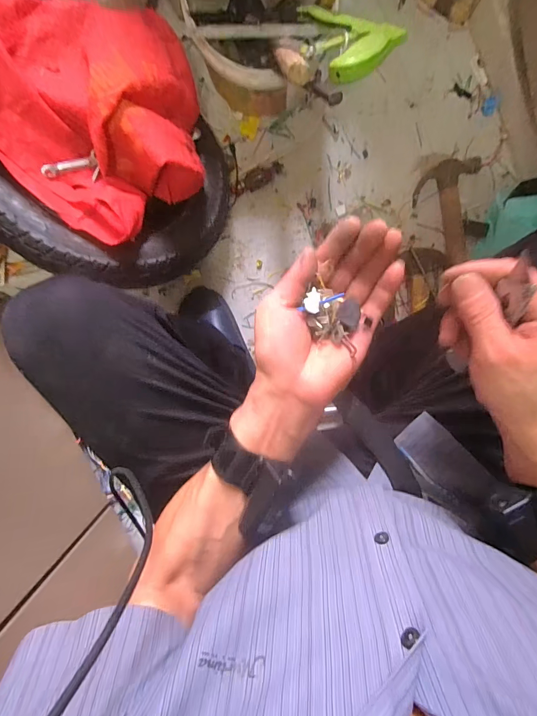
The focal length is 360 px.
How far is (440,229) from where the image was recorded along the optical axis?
73.4cm

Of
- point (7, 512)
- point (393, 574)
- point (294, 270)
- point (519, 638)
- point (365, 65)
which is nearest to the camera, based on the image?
point (519, 638)

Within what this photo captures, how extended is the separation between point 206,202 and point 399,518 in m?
0.564

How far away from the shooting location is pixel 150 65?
1.651 ft

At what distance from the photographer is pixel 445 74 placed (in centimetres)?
70.1

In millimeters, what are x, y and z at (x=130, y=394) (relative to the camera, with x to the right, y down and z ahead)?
(-125, 34, 329)

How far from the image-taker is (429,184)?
0.723 meters

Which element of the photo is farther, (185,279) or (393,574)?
(185,279)

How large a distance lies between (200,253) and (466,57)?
0.635 metres

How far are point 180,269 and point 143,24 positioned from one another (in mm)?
325

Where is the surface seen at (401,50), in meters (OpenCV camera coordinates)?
(0.249, -0.569, 0.689)

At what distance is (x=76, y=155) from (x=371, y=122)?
529 mm

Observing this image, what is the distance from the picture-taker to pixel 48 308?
308 millimetres

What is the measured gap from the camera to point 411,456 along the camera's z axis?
1.293 feet

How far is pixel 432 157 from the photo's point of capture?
0.699 m

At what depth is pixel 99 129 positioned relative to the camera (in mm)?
493

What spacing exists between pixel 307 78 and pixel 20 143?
39.0 centimetres

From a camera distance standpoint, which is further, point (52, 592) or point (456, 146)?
point (456, 146)

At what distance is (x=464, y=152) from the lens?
28.25 inches

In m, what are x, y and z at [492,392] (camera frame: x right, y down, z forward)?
(0.166, 0.026, 0.259)

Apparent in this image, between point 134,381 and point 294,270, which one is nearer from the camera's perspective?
point 294,270

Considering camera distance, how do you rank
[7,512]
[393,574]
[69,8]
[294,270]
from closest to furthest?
[393,574] → [294,270] → [69,8] → [7,512]

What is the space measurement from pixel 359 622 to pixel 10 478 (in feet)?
2.117
